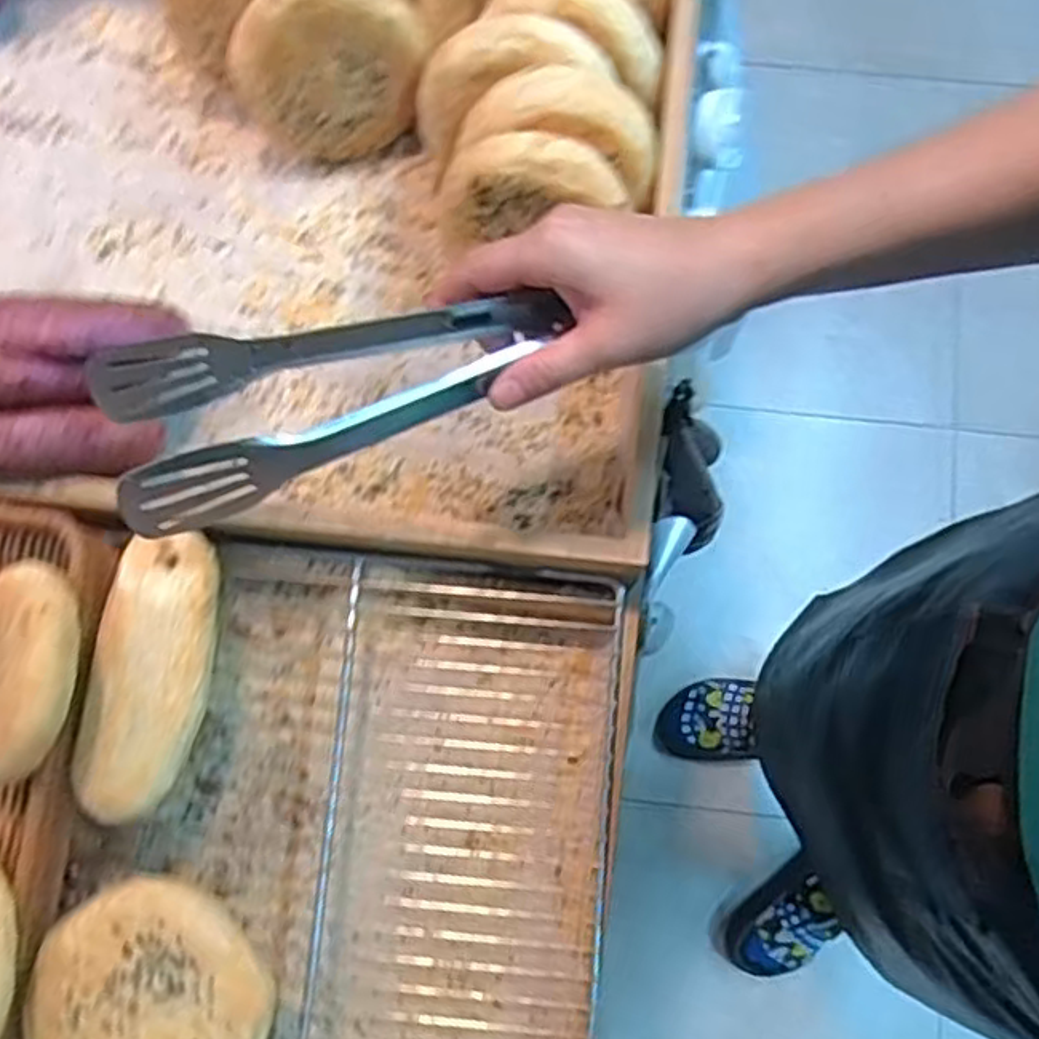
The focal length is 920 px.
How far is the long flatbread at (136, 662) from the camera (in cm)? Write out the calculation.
Edge pixels: (177, 535), (118, 826)
Real span ≈ 15.7 cm
Apparent span = √((177 - 118)² + (826 - 535)²) = 297 px
Distance from the camera = focal length × real span / apparent span = 920 × 15.7 / 297 = 48.6 cm
